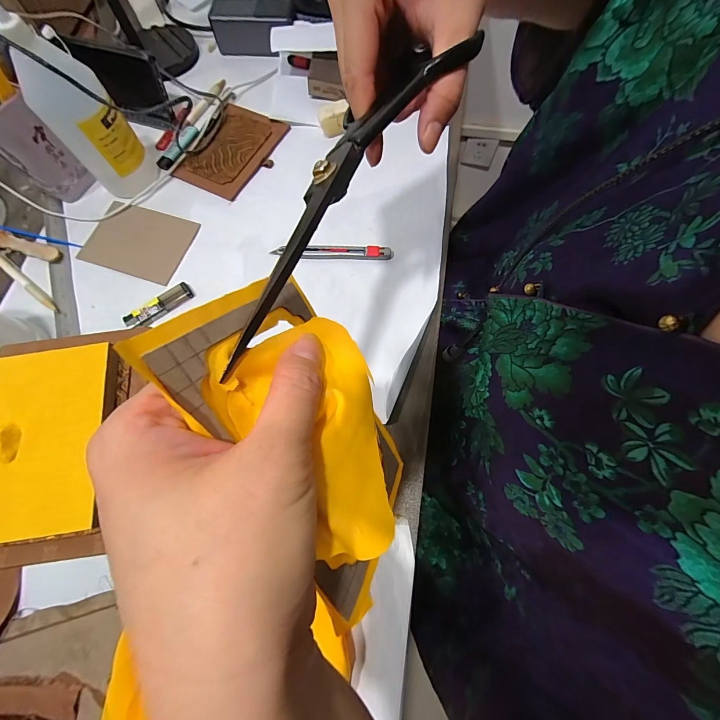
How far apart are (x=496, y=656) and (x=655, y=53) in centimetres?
44.5

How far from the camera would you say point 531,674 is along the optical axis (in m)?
0.219

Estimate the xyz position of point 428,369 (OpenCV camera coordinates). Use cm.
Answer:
(7.6, 1.0, 36.7)

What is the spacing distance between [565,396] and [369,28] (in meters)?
0.233

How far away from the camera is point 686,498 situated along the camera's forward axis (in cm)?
14.5

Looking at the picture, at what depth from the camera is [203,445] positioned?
0.110 m

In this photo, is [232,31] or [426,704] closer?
[426,704]

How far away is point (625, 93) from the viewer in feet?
0.799

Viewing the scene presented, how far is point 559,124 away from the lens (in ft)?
0.927

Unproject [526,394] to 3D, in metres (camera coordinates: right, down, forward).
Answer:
(0.117, 0.024, 0.232)

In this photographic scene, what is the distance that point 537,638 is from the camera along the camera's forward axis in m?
0.229

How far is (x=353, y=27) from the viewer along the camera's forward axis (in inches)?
6.79

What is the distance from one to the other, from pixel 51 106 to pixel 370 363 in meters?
0.452

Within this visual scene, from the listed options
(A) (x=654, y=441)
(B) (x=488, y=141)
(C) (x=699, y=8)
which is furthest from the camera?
(B) (x=488, y=141)

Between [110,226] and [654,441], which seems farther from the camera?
[110,226]

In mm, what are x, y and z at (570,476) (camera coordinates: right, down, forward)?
(121, 67, 189)

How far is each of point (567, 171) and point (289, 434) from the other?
34.5 cm

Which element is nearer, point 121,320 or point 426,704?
point 426,704

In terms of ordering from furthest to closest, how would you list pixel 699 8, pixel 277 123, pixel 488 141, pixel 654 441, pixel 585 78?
pixel 488 141 > pixel 277 123 > pixel 585 78 > pixel 699 8 > pixel 654 441

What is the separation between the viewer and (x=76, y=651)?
29.7cm

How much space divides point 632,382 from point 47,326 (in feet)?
1.888

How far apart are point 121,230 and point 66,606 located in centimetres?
42.9

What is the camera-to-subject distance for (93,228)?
0.450m
